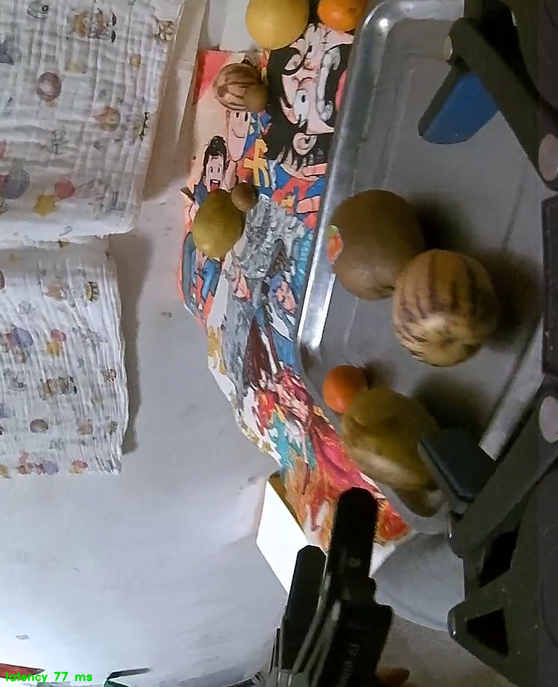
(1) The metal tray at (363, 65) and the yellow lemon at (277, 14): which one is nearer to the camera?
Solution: The metal tray
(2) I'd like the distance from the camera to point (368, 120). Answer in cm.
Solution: 26.7 centimetres
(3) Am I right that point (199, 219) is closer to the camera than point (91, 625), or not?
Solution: Yes
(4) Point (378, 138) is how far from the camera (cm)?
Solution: 26.1 centimetres
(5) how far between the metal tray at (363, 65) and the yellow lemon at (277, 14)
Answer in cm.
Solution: 10.9 centimetres
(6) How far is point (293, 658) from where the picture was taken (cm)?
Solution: 20.1 centimetres
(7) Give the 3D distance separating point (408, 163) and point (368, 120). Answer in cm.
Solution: 5.1 centimetres
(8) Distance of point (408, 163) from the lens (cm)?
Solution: 24.2 centimetres
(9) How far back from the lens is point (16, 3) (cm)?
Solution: 33.3 centimetres
